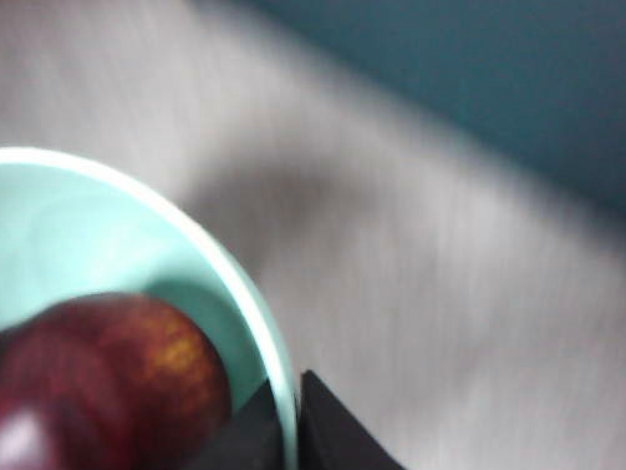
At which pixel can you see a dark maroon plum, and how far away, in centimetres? (70, 422), 10.2 centimeters
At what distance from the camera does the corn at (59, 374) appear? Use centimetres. Corn not visible
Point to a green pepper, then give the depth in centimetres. Not in view
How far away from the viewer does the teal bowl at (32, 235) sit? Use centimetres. 14.4
